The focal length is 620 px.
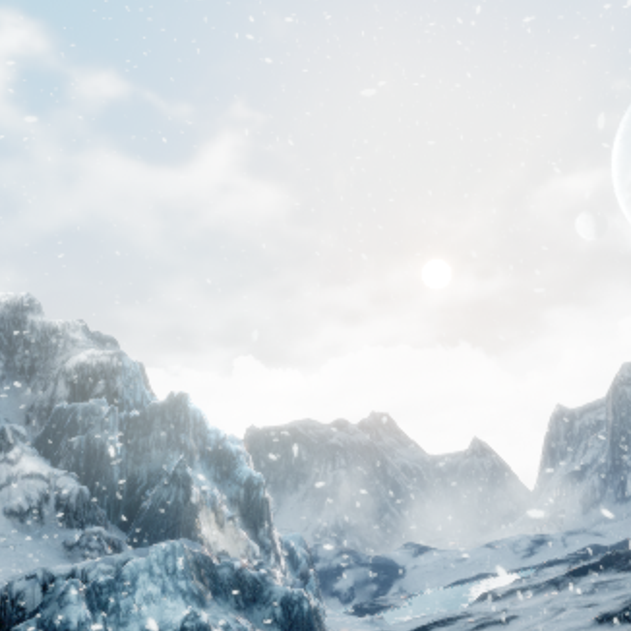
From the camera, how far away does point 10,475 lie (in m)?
33.0

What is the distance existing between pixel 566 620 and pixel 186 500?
743 inches

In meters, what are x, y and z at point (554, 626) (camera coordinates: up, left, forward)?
(-10.82, -8.61, 21.99)

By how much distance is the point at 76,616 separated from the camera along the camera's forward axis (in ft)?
58.7

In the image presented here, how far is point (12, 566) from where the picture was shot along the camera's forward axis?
2625cm

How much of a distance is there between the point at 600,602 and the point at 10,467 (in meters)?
27.2

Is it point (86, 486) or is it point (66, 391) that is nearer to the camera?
point (86, 486)

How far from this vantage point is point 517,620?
84.8 feet

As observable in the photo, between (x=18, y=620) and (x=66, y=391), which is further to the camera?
(x=66, y=391)

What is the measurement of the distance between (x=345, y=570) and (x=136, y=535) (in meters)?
38.6

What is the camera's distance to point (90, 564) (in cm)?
1992

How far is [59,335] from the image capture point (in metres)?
45.7

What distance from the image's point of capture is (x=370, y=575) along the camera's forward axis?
6467 centimetres

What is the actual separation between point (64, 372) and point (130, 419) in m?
6.11

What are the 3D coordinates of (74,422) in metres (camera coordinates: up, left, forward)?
(-5.45, 12.45, 37.45)

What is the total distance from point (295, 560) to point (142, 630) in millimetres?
22393

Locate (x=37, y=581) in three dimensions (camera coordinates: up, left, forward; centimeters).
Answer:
(-686, 703, 1904)

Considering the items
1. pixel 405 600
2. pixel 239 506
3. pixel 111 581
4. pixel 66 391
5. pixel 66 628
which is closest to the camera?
pixel 66 628

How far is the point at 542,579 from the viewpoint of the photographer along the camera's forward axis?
1303 inches

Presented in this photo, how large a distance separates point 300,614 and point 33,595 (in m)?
7.17

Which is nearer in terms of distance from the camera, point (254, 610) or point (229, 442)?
point (254, 610)

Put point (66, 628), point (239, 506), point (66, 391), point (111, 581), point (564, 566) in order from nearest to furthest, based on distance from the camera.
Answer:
point (66, 628) → point (111, 581) → point (239, 506) → point (66, 391) → point (564, 566)

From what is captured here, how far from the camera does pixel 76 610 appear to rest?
18048 millimetres
